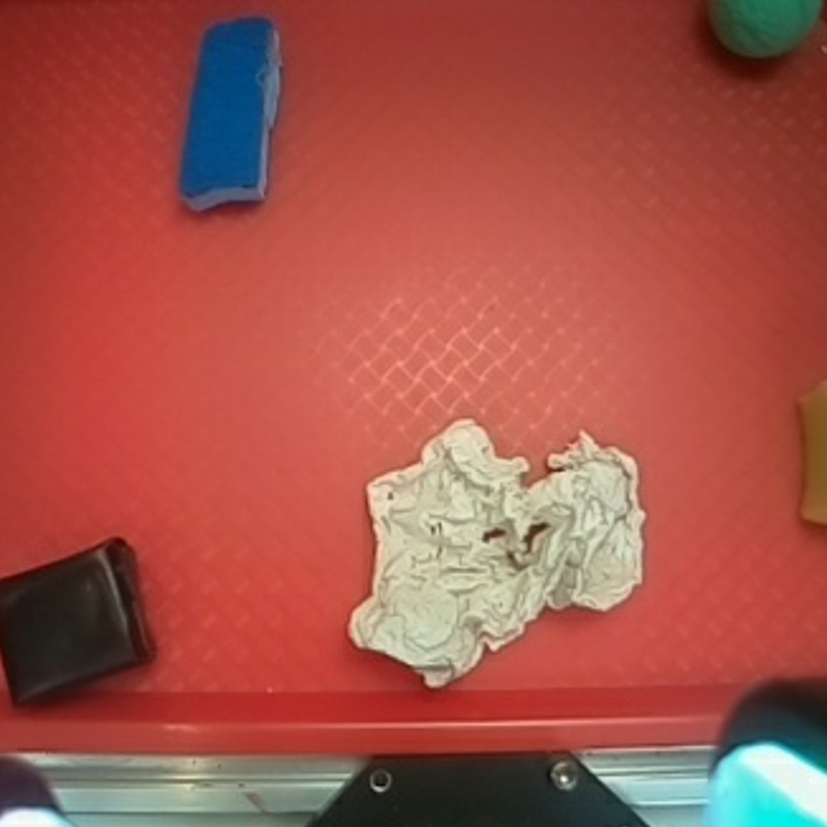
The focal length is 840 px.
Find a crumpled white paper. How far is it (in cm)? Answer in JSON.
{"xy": [495, 551], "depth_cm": 26.0}
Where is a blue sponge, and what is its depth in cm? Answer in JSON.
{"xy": [232, 112], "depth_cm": 28.7}
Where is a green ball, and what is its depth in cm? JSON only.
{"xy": [767, 1], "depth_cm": 28.2}
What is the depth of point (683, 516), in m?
0.276
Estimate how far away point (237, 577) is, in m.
0.274
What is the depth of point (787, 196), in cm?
29.4
